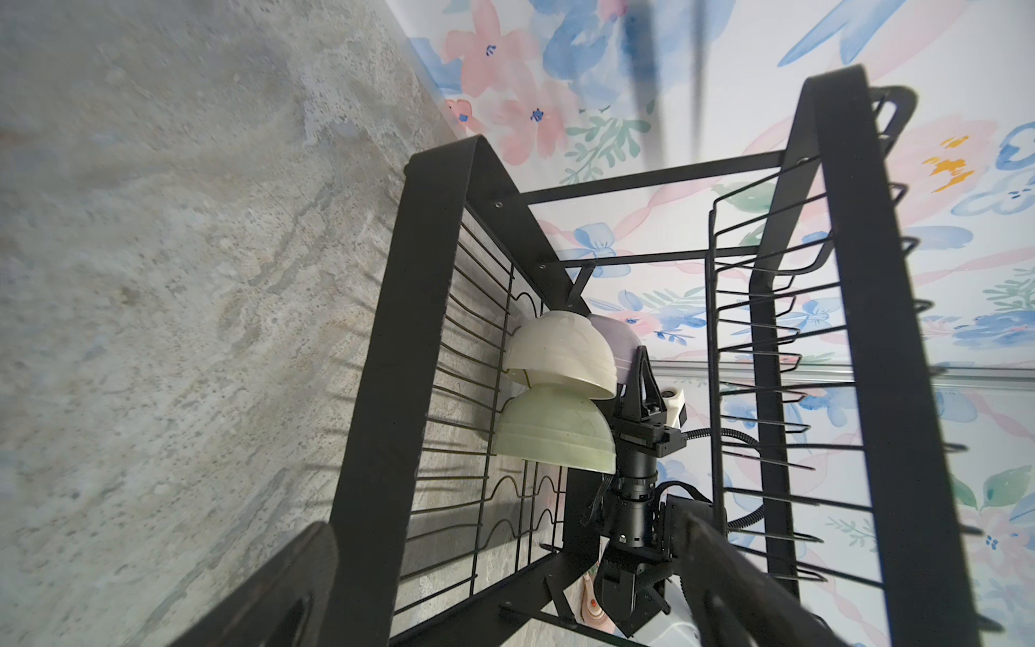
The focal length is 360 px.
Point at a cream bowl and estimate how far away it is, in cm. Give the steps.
Position in the image: (559, 353)
Endpoints: (508, 340), (615, 362)
Span in the image = √((615 - 508)² + (362 - 340)²) = 109 px
Real span ≈ 9.7 cm
Depth = focal length · real span / span in the image = 360 · 9.7 / 109 = 32.0 cm
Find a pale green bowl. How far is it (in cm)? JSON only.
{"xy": [552, 431], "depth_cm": 28.7}
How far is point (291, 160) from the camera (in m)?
0.181
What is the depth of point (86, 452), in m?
0.118
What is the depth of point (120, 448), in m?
0.126
